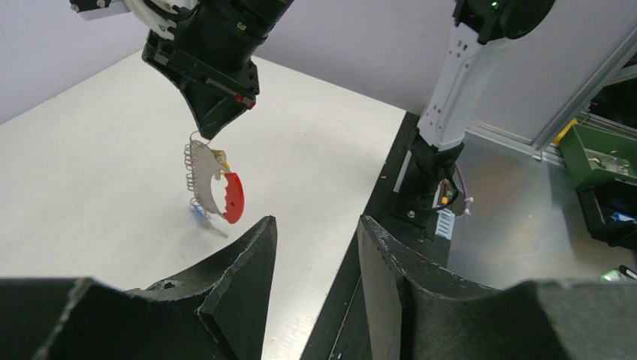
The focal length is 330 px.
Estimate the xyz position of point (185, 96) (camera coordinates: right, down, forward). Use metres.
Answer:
(-0.134, -0.085, 0.317)

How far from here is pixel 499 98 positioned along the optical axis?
0.759m

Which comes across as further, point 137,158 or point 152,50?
point 137,158

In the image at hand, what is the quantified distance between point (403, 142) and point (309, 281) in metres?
0.402

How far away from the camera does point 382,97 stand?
879mm

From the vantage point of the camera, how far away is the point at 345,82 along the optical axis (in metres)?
0.890

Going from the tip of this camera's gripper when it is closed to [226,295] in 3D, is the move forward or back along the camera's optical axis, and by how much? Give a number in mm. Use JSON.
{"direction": "back", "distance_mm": 80}

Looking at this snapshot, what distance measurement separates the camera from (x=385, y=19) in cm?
74.3

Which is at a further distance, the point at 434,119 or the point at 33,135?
the point at 33,135

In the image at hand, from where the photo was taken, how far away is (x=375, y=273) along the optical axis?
4.20 inches

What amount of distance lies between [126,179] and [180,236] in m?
0.165

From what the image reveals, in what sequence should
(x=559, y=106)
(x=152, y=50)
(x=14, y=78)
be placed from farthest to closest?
1. (x=559, y=106)
2. (x=14, y=78)
3. (x=152, y=50)

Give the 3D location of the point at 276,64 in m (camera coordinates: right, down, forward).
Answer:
(-0.128, -0.326, 0.889)

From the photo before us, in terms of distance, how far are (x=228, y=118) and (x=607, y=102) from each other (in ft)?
8.309

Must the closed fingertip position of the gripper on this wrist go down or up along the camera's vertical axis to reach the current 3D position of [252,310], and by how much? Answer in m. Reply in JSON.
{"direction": "down", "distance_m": 0.019}

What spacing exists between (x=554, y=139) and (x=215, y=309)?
3.244 ft

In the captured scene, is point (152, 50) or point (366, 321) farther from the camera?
point (366, 321)

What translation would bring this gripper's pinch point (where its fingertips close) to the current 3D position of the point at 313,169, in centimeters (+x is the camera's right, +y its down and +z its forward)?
(-1.7, -4.5, 50.8)

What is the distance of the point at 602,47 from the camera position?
622mm

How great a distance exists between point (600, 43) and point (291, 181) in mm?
652

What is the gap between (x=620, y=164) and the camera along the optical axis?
802 mm

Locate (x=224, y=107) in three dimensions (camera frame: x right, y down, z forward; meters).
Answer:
(-0.102, -0.078, 0.337)

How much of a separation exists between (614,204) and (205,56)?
84.8 centimetres

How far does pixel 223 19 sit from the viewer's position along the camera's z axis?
26.2 centimetres

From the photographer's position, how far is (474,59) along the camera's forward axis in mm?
418

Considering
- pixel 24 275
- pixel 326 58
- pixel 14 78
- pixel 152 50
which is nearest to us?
pixel 152 50

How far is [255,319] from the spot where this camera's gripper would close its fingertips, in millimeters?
58
